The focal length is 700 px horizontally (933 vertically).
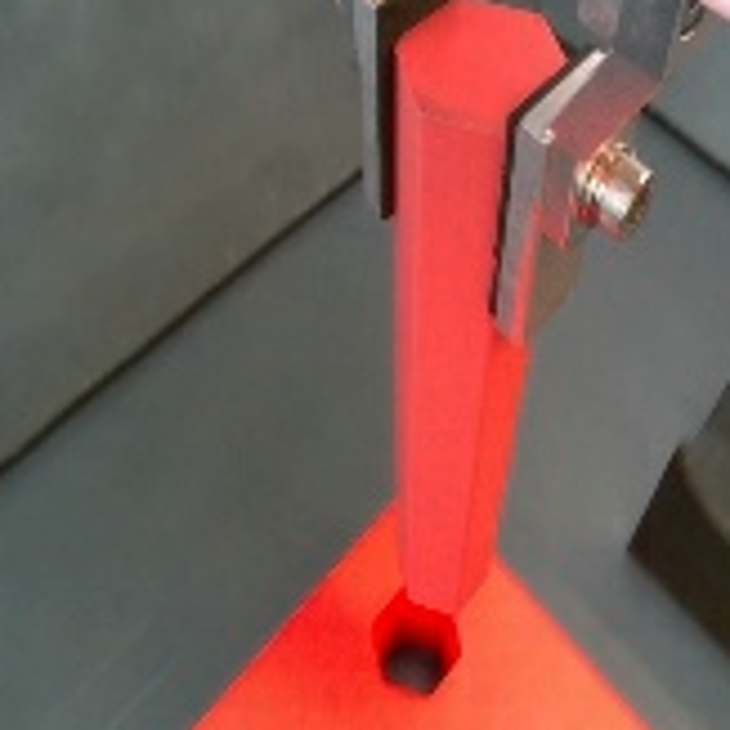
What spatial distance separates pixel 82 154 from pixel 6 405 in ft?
0.34

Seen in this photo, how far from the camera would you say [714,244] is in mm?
446

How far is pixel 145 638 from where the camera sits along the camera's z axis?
1.095 ft

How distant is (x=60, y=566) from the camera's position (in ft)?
1.15

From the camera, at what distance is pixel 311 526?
0.36 m

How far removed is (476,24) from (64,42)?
12.04 inches

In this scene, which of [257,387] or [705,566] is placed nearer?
[705,566]

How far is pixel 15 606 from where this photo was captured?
13.48 inches

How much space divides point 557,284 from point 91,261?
0.32 metres

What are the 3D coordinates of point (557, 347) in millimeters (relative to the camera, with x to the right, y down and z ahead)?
(114, -8, 409)

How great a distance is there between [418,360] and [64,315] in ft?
0.91

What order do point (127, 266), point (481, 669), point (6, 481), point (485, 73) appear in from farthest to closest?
point (127, 266) → point (6, 481) → point (481, 669) → point (485, 73)

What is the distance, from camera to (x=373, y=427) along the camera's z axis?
15.12 inches

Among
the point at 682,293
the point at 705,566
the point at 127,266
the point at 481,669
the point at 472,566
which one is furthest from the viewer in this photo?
the point at 682,293

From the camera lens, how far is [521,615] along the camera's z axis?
28.3cm

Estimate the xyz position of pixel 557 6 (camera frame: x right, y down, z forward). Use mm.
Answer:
(156, -217, 556)

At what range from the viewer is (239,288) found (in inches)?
16.99

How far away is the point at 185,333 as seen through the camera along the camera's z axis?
0.42 metres

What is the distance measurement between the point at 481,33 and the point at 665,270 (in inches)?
13.51

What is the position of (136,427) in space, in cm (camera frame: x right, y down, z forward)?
(-12.2, 2.5, 38.7)

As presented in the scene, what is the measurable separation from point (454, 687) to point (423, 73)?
197 mm

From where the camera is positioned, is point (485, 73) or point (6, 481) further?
point (6, 481)
